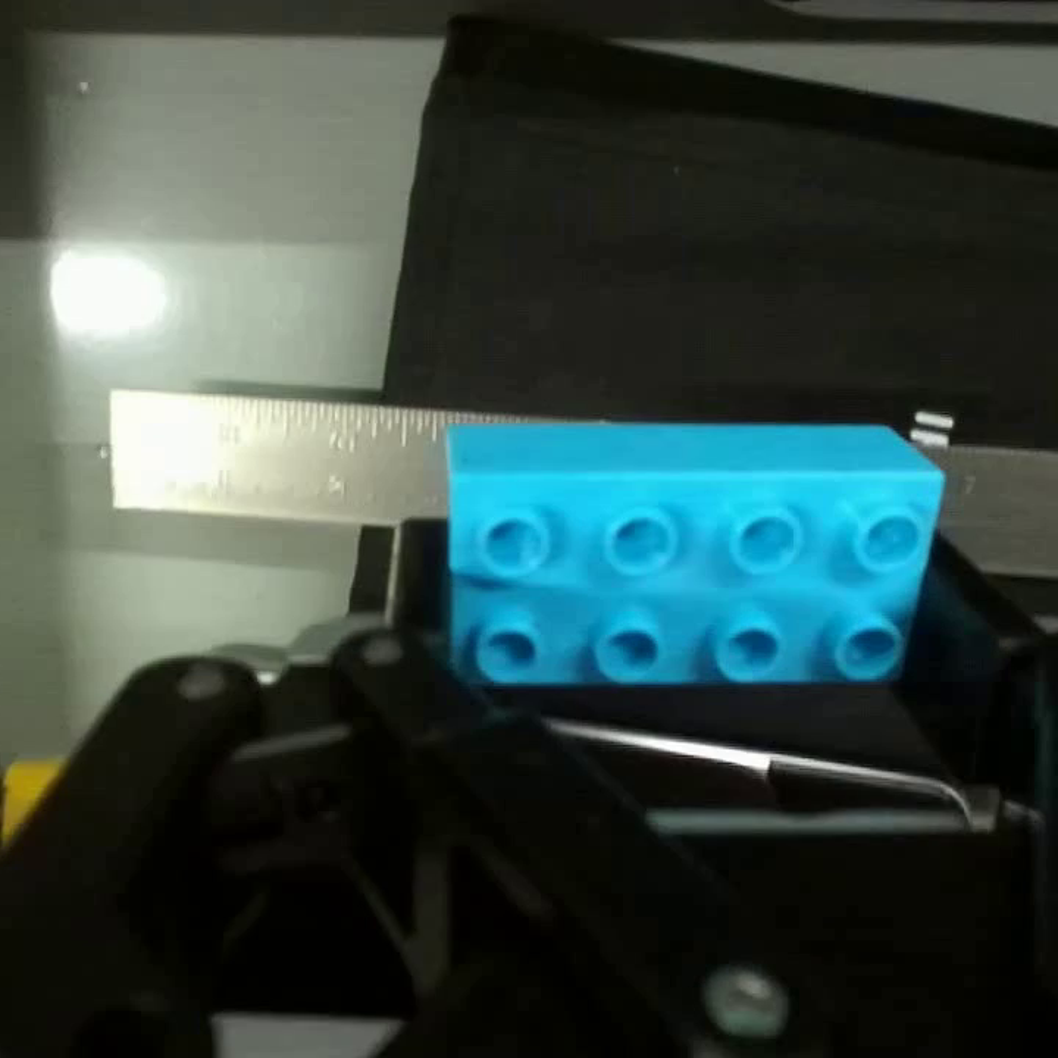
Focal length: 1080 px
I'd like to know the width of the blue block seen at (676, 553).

3.6 cm

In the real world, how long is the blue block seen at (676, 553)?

6.4 cm

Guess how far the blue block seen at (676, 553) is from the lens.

14.6 cm

